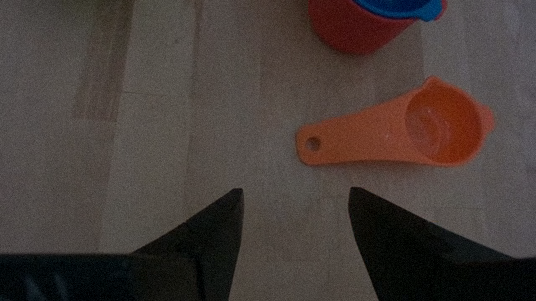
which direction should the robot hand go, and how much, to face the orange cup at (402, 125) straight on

7.9 centimetres to the right, 0.8 centimetres up

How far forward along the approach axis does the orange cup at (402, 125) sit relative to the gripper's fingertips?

approx. 8.1 centimetres

